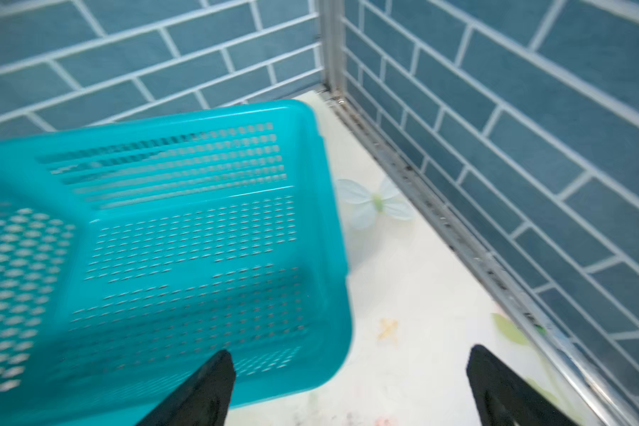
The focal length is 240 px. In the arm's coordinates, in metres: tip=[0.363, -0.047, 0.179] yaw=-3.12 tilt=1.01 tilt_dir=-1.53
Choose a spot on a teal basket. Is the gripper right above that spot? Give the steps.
Teal basket: at (171, 244)
Spot straight below the gripper: (346, 364)
Offset right in the picture: about -0.235 m
Offset up in the picture: about 0.130 m
Picture right, in the arm's axes = (cos(yaw), sin(yaw)) = (cos(-3.12), sin(-3.12)) = (-1.000, -0.022)
Picture up, in the arm's axes = (-sin(yaw), cos(yaw)) = (0.022, -1.000)
Move = offset right * picture right + offset up * picture up = -0.235 * (-1.000, -0.022) + 0.130 * (0.022, -1.000) = (0.238, -0.125) m
Goal = tip + move = (0.363, -0.047) + (0.238, -0.125) = (0.601, -0.172) m
Distance to move = sqrt(0.238^2 + (-0.125)^2) = 0.269 m
Lined up (within 0.02 m)? 0.269 >= 0.02, so no
